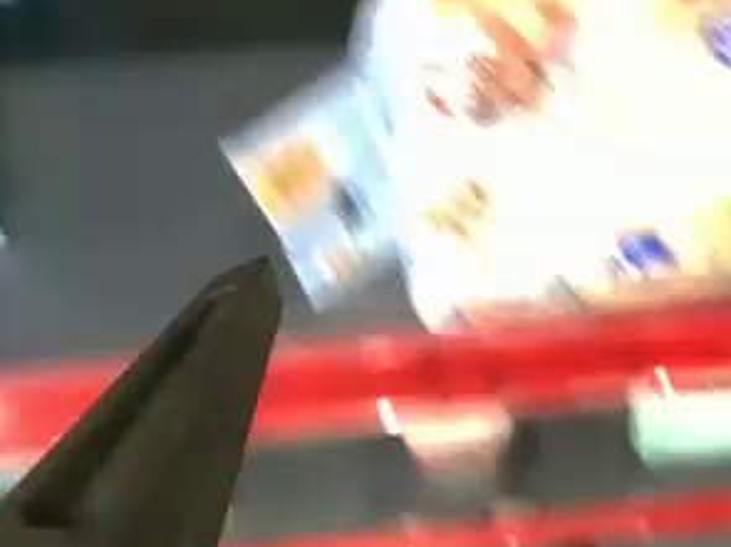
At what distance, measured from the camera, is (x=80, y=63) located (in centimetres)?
38.2

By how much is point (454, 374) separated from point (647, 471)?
407 mm

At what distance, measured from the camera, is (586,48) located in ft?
0.729

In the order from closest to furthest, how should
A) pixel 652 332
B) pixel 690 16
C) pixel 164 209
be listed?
pixel 690 16 < pixel 652 332 < pixel 164 209

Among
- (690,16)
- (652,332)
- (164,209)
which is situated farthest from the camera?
(164,209)

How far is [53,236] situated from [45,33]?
105mm

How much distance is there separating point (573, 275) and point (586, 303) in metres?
0.025

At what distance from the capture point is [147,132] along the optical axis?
0.360 m

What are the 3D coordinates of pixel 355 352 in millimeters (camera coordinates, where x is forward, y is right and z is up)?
(304, -2, -30)

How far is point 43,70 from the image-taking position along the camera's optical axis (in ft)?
1.255

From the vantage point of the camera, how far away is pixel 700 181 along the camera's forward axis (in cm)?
22.9

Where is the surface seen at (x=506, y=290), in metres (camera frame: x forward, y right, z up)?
(0.278, 0.050, -0.007)

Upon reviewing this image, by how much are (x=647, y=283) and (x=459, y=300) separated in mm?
67

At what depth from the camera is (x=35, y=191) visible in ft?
1.159

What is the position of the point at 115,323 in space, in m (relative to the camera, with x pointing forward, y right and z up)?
(0.319, -0.088, -0.019)

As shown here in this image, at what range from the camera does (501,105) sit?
8.65 inches

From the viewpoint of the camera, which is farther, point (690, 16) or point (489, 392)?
point (489, 392)

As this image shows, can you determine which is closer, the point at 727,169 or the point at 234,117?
the point at 727,169

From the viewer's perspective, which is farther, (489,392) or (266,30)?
(266,30)

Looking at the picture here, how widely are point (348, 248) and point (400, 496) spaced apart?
0.411 m

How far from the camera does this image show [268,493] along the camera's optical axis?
678 millimetres

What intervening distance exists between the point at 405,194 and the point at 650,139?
0.234ft

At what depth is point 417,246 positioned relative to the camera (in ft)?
0.834
